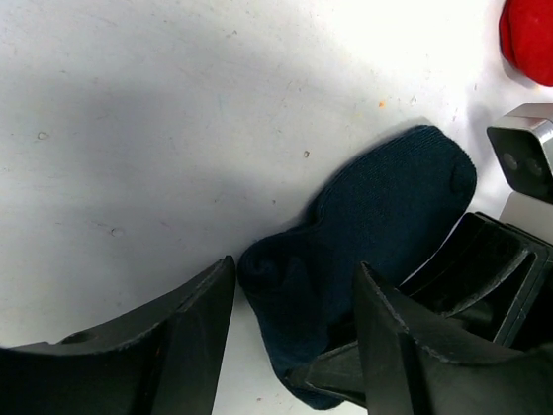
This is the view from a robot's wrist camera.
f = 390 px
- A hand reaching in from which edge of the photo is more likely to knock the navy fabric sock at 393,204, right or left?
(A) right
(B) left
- (A) right
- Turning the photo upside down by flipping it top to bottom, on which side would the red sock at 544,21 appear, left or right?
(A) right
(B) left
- (A) right
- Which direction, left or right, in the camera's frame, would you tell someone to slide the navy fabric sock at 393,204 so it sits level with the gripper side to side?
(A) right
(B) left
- (B) left
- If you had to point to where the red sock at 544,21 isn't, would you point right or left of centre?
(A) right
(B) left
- (B) left
